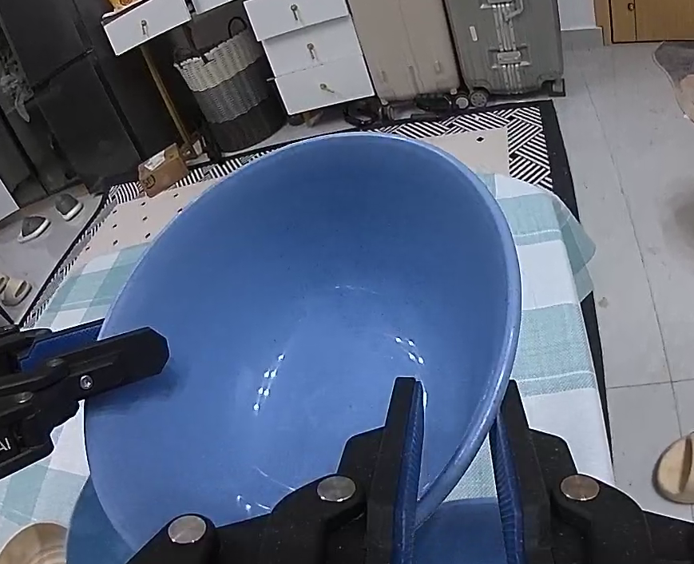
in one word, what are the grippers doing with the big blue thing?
holding
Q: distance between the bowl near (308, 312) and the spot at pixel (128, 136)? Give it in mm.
2372mm.
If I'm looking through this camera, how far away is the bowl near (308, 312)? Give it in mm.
232mm.
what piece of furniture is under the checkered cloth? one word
table
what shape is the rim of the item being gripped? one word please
round
